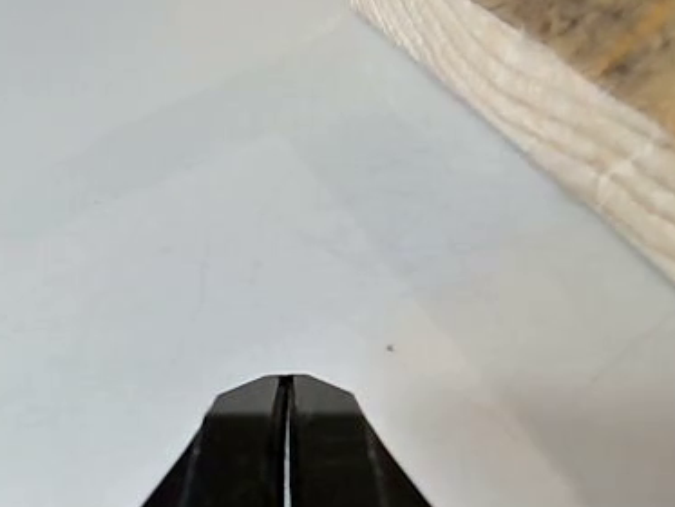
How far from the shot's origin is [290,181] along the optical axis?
17.6 centimetres

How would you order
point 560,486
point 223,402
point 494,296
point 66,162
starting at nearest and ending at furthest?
point 223,402 < point 560,486 < point 494,296 < point 66,162

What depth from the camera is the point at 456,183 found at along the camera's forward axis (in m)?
0.168

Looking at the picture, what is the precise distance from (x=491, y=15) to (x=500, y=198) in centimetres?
4.7

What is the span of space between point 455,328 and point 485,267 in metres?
0.020

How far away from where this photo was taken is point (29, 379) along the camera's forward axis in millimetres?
142

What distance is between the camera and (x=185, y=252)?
163 mm

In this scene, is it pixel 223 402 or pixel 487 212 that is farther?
pixel 487 212

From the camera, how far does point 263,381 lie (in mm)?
87

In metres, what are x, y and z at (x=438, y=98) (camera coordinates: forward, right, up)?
(0.189, 0.031, 0.047)

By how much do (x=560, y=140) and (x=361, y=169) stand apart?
0.175 ft

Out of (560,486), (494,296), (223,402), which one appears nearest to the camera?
(223,402)

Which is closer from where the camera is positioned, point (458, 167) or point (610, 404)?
point (610, 404)

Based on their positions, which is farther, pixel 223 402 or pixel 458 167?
pixel 458 167

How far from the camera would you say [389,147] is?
0.179m

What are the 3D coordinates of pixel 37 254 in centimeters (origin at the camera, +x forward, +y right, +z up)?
(16.9, -9.6, 0.0)

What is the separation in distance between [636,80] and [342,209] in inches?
2.92

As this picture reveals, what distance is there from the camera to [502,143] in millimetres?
175

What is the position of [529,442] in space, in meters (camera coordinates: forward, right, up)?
(0.120, 0.042, -0.042)

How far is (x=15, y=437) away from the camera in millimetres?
132

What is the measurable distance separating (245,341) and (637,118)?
0.103 meters

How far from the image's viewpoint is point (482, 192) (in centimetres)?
16.5
